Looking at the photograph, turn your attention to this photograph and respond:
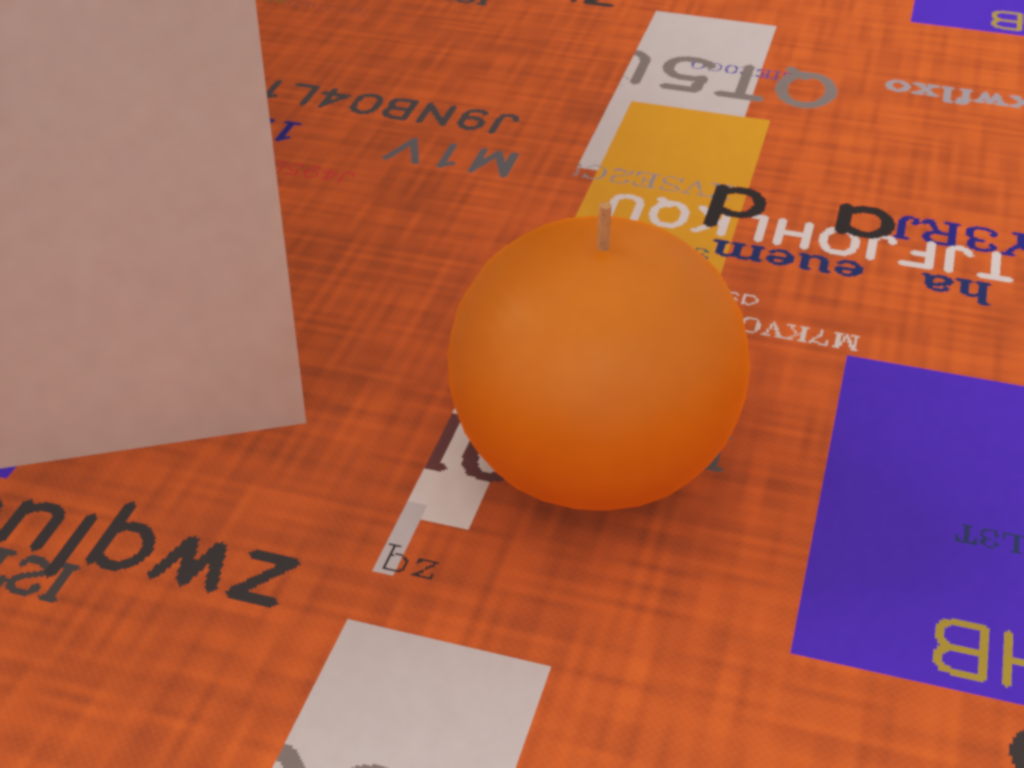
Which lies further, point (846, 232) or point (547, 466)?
point (846, 232)

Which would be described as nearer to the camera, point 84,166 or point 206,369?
point 84,166

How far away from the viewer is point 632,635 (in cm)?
29.0

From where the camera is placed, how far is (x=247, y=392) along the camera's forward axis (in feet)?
1.086

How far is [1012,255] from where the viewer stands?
0.395 metres

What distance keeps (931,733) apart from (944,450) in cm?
8.2

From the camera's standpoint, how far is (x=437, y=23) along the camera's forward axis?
50.6 cm

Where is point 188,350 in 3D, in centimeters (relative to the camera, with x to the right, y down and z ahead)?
(-7.2, -0.7, 32.0)

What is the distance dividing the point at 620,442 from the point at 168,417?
111 mm

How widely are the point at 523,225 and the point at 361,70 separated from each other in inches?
4.25

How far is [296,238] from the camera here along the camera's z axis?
40.1cm

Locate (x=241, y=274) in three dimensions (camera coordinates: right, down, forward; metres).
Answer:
(-0.059, -0.024, 0.311)

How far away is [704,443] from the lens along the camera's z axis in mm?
292

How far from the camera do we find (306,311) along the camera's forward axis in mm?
375

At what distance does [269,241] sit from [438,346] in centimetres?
6.9

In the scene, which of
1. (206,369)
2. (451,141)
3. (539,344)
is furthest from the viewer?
(451,141)

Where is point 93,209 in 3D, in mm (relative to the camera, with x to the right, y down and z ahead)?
(-85, -36, 293)

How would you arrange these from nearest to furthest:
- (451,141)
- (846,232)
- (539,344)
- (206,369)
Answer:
1. (539,344)
2. (206,369)
3. (846,232)
4. (451,141)

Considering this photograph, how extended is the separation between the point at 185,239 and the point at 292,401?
2.02 inches

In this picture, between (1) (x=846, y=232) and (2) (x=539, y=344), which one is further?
(1) (x=846, y=232)

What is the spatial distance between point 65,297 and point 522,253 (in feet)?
0.320

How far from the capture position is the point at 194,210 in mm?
298

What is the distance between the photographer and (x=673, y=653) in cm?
28.7
